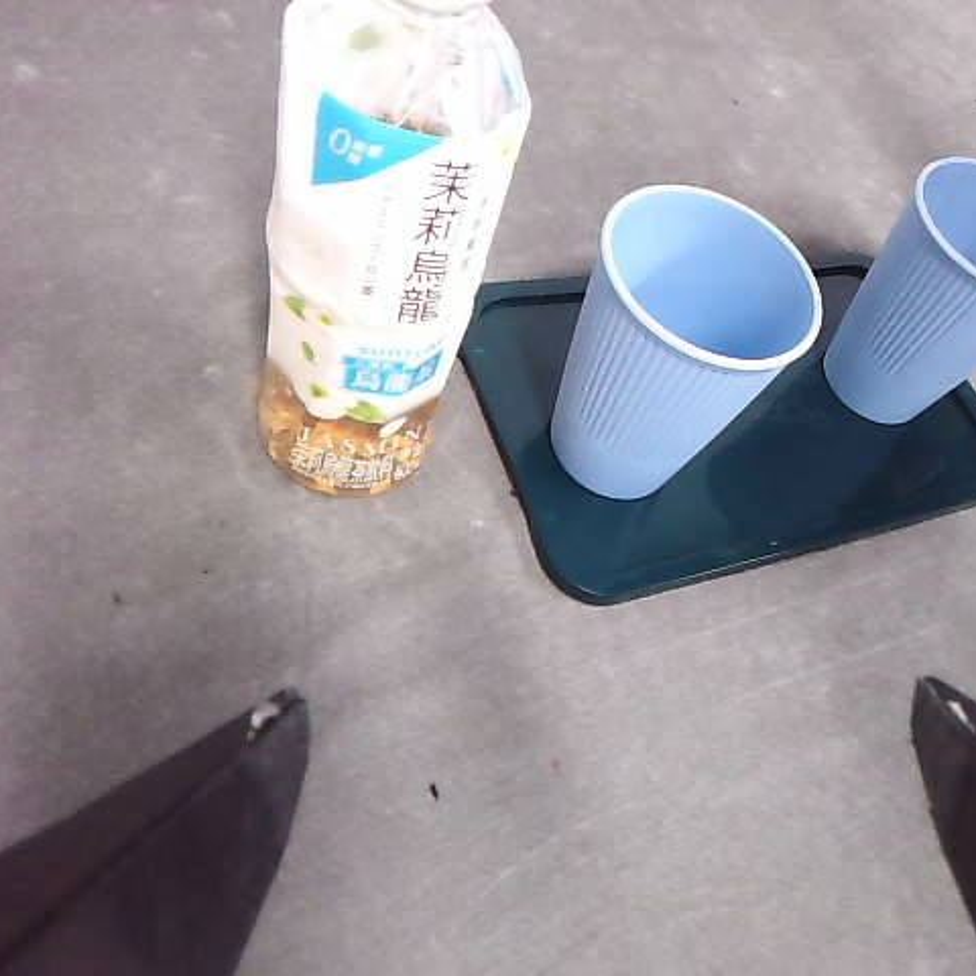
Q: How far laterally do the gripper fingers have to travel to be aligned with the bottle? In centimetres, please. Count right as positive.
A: -6.2
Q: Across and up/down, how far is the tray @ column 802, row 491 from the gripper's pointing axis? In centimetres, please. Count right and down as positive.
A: [8.5, 7.7]
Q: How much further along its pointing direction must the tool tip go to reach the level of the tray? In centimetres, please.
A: 29.0
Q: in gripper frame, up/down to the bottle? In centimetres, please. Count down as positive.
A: -4.5
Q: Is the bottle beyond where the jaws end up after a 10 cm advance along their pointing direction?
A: yes
